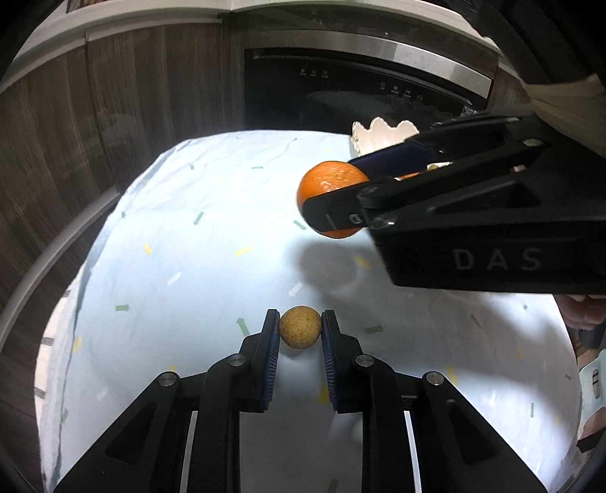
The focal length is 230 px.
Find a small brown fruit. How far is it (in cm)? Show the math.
Position in the image: (302, 322)
Opposite edges: (300, 306), (300, 349)
Span in pixels = 349 - 306 = 43 px
True span ≈ 2.2 cm
Distance from the camera = focal length * true span / span in pixels = 230 * 2.2 / 43 = 11.8 cm
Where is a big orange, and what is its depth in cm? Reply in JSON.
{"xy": [327, 177], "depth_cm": 11.5}
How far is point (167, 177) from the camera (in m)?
0.25
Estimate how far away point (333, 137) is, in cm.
36.4
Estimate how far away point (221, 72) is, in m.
0.44
